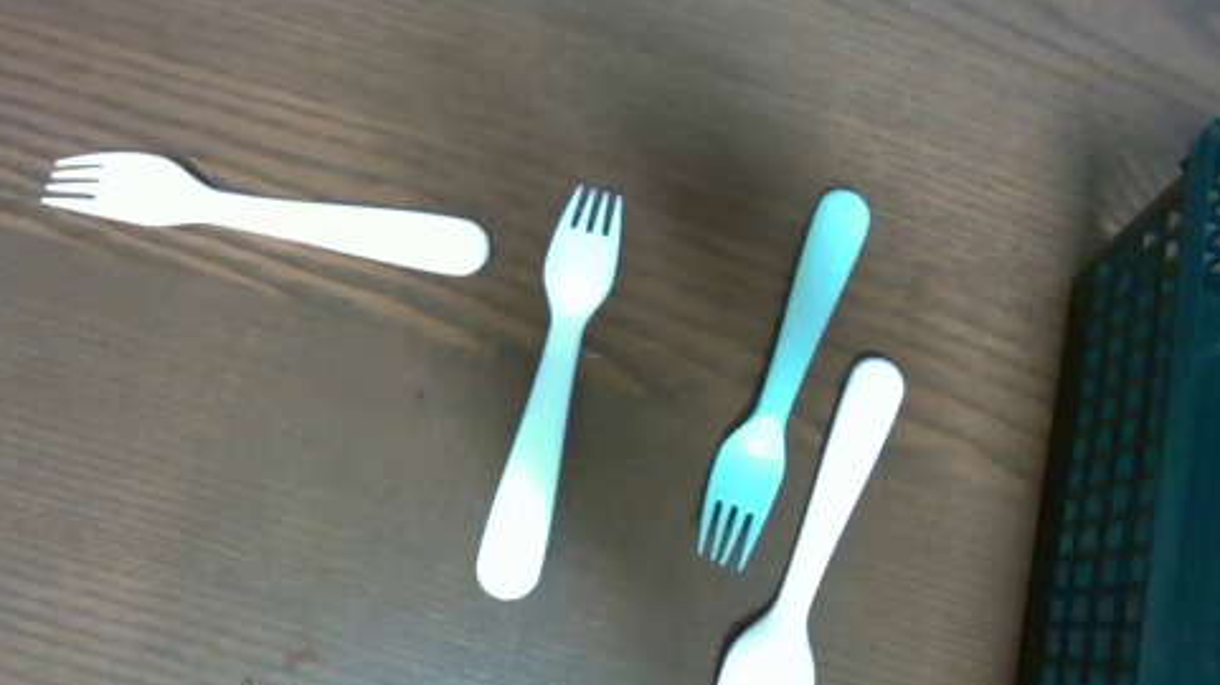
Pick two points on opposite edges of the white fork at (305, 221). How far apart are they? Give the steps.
True span ≈ 15.9 cm
Opposite edges: (55, 171), (485, 257)
Apparent span = √((485 - 55)² + (257 - 171)²) = 439 px
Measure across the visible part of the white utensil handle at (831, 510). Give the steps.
True span ≈ 10.5 cm
Opposite edges: (794, 617), (885, 361)
Apparent span = √((885 - 794)² + (617 - 361)²) = 272 px
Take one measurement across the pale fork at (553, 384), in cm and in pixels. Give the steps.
True span ≈ 16.1 cm
Opposite edges: (504, 600), (598, 190)
Apparent span = √((598 - 504)² + (600 - 190)²) = 421 px
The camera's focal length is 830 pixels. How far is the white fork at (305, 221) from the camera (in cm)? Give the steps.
Distance = focal length × true span / apparent span = 830 × 15.9 / 439 = 30.1 cm
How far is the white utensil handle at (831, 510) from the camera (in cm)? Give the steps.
Distance = focal length × true span / apparent span = 830 × 10.5 / 272 = 32.0 cm
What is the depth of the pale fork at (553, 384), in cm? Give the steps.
Distance = focal length × true span / apparent span = 830 × 16.1 / 421 = 31.7 cm
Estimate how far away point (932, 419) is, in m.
0.326
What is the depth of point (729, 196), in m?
0.333
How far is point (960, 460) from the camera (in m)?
0.325
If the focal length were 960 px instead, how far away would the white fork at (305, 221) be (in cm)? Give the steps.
Distance = focal length × true span / apparent span = 960 × 15.9 / 439 = 34.8 cm
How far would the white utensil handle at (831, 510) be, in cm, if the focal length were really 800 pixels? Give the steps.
Distance = focal length × true span / apparent span = 800 × 10.5 / 272 = 30.9 cm
